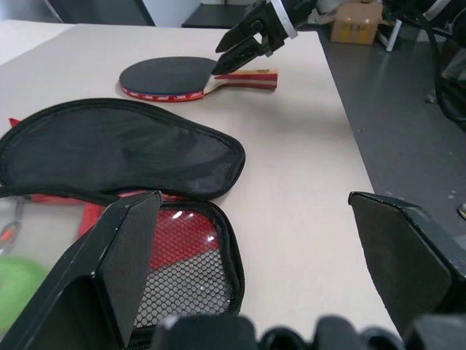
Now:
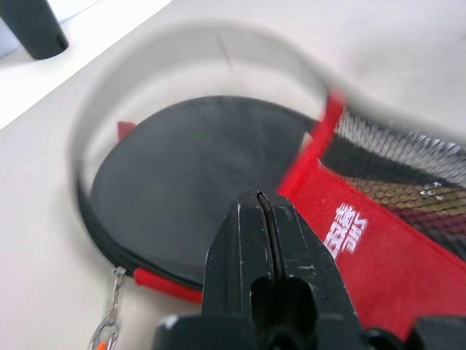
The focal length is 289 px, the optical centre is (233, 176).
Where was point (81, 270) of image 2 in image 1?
out of view
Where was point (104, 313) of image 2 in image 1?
[8, 220]
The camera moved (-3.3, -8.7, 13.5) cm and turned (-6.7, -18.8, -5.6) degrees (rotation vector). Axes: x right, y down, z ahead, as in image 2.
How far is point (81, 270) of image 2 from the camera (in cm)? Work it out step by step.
Same point in image 1: out of view, so can't triangulate
Depth by eye ≈ 17.6 cm
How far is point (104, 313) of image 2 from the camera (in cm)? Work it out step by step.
Same point in image 1: (8, 220)
Lens distortion: small
Without the rotation = (8, 220) rotated by (6.7, 18.8, 5.6) degrees = (133, 167)
Shift in y = 167 − 313 = -146 px
Pixels from centre = 167 − 176 = -9 px
Depth = (focal length × move down − pixels from centre × move ahead) / shift = (289 × (-8.7) − (-9) × 13.5) / (-146) = (-2514.3 − (-121.5)) / (-146) = -2392.8 / (-146) = 16.4 cm
